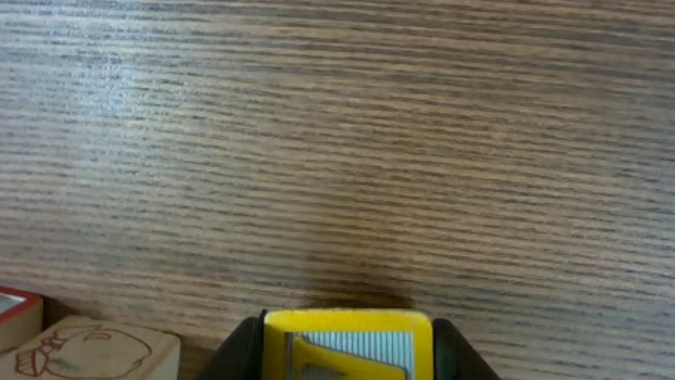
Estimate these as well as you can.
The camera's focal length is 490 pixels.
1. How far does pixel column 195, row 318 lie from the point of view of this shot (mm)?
120mm
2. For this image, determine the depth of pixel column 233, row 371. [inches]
2.9in
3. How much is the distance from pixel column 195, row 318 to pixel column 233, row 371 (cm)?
5.1cm
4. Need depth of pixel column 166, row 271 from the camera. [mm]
119mm
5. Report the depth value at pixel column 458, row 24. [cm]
10.2cm
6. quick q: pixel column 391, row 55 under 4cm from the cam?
no
